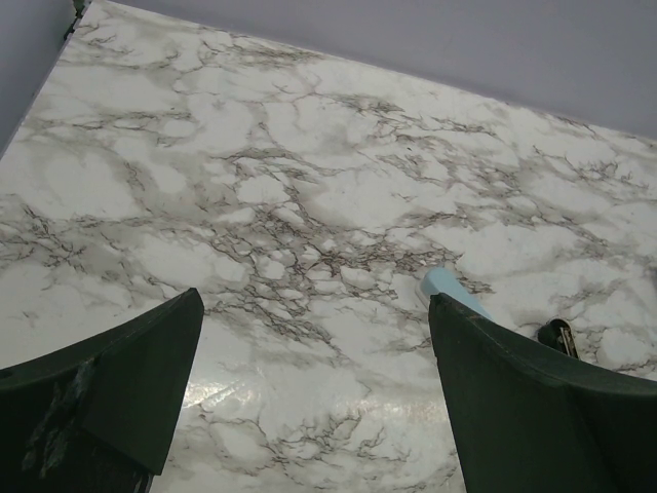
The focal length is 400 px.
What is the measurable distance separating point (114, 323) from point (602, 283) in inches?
22.26

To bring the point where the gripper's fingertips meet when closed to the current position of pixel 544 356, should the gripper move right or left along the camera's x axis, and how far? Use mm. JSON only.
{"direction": "right", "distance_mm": 53}

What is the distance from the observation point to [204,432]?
0.34 m

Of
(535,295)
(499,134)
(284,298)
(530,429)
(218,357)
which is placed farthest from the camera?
(499,134)

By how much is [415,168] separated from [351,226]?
13.1 cm

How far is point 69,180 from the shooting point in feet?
1.36

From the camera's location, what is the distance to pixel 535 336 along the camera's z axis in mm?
456

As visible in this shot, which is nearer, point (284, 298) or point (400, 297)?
point (284, 298)

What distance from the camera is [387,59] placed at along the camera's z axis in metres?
0.59

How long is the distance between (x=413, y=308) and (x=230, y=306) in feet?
0.63

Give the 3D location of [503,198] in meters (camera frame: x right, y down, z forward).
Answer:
(0.231, -0.070, 0.536)

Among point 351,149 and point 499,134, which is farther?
point 499,134

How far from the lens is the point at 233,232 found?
429 millimetres

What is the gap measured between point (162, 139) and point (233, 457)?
345mm

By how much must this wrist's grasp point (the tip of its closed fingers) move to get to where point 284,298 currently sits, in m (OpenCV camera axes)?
(-0.041, 0.029, 0.261)

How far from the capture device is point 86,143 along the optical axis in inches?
17.17

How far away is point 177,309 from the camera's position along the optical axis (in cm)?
12.6

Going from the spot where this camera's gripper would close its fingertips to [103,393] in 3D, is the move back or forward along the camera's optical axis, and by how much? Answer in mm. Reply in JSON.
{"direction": "back", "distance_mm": 63}

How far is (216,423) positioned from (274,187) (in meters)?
0.26

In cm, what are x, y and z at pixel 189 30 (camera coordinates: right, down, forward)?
(-19.3, -30.1, 54.2)

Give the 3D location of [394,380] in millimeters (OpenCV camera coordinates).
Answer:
(63, 128, 399)

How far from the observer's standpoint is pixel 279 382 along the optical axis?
37.5cm

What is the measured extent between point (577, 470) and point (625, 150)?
0.75 metres

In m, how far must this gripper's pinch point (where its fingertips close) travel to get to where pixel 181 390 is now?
0.05

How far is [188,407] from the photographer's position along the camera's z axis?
1.146 feet

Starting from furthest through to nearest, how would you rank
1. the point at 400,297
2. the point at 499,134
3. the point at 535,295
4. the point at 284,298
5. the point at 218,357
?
the point at 499,134, the point at 535,295, the point at 400,297, the point at 284,298, the point at 218,357

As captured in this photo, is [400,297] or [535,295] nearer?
[400,297]
